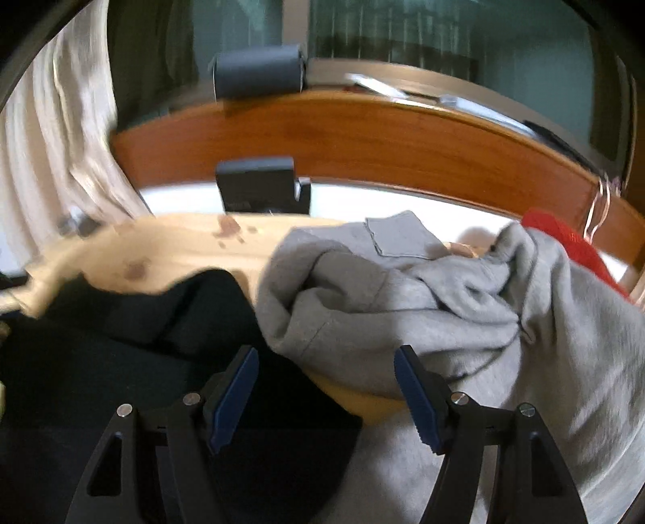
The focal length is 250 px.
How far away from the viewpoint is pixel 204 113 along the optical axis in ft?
0.772

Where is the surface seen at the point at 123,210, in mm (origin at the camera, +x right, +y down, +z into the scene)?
(-364, -133, 320)

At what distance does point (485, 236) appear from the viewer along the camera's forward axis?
11.72 inches

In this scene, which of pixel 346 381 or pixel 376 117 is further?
pixel 376 117

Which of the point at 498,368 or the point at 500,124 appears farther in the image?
the point at 500,124

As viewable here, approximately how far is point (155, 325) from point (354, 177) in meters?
0.262

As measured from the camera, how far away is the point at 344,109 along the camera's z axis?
223 mm

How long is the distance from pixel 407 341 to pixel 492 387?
6.4 centimetres

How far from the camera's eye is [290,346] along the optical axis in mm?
137

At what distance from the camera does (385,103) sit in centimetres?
21.1

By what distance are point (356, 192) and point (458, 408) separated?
10.93 inches

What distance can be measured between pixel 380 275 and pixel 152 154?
0.391m

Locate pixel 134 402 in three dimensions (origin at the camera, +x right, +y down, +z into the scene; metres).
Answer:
(-0.117, 0.072, 0.104)

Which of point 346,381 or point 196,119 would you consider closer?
point 346,381

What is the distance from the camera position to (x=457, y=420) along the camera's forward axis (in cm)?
6.2

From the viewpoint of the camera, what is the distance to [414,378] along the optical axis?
0.283 ft

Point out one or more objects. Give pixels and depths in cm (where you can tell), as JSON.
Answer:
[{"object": "wooden window ledge", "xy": [363, 133]}, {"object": "crumpled grey sweatshirt", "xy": [444, 290], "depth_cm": 13.4}]

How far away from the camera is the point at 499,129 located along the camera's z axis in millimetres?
195
